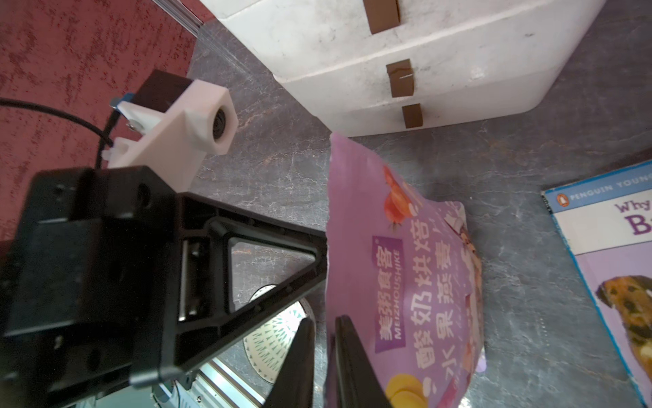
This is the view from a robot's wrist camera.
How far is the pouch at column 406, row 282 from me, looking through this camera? 124 mm from the camera.
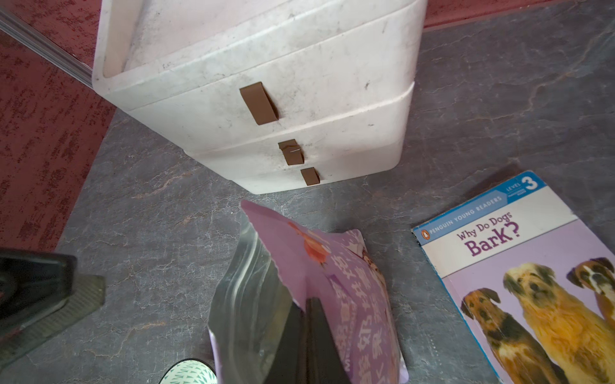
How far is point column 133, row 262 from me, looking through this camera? 439 mm from the camera.
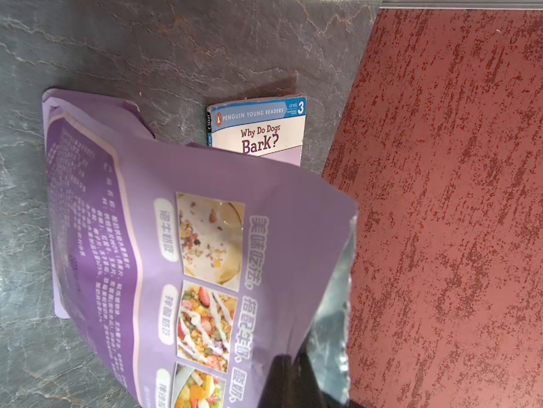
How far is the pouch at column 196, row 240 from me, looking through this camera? 114 mm from the camera.
